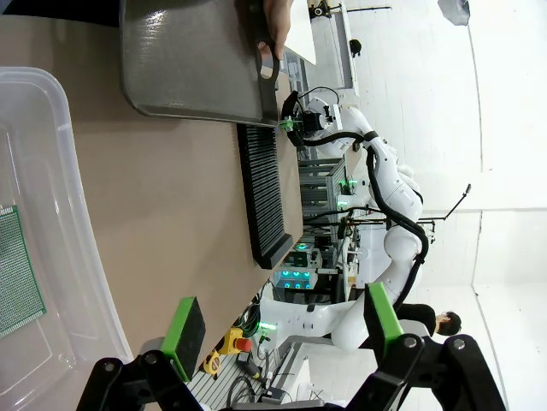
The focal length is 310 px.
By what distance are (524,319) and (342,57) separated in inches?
173.14

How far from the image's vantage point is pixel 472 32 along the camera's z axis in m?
3.186

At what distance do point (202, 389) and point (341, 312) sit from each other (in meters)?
0.520

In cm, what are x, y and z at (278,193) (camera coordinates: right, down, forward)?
(1.3, -4.5, 87.0)

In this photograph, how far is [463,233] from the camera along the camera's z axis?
4.116m

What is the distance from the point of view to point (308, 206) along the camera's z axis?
291.5cm

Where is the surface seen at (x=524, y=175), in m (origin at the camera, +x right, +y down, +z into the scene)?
(3.682, -0.501, 3.476)

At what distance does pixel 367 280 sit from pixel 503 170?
2.846m

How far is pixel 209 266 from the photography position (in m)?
0.589

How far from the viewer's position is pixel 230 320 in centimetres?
65.6

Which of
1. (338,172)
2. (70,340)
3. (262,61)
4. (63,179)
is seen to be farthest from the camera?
(338,172)

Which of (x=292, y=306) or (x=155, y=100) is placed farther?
(x=292, y=306)

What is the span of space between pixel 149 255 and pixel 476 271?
5.166m

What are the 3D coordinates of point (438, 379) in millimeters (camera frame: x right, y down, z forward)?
(67, 68, 100)

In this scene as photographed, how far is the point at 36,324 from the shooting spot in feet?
0.814

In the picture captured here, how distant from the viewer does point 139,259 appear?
415mm

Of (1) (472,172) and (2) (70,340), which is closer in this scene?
(2) (70,340)

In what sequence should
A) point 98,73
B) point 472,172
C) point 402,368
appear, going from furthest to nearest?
point 472,172 > point 98,73 > point 402,368

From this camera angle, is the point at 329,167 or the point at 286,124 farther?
the point at 329,167

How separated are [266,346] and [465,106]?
13.693 ft

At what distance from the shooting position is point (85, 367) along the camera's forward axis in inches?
11.82

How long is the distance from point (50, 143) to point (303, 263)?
116.73 inches

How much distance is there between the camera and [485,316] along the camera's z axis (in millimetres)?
3543
